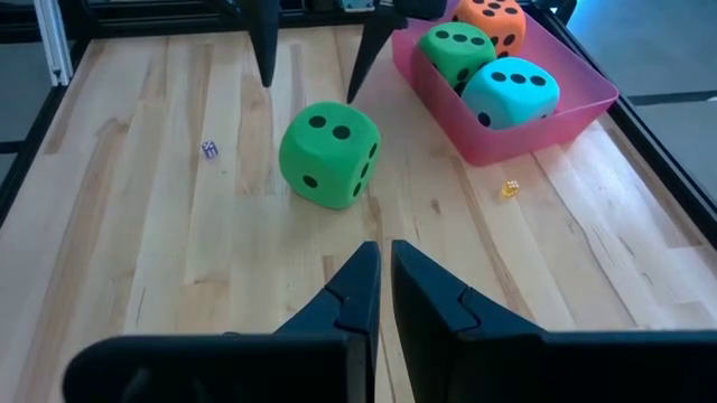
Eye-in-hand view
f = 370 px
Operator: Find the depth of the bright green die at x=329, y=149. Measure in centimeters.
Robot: 33.6cm
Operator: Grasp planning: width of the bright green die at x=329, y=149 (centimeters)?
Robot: 9.5cm
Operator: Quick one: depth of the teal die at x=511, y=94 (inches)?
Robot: 15.0in
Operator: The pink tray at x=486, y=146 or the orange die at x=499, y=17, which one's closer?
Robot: The pink tray
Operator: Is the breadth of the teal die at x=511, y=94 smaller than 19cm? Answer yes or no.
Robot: Yes
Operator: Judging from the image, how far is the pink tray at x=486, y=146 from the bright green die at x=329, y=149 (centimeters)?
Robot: 17.8cm
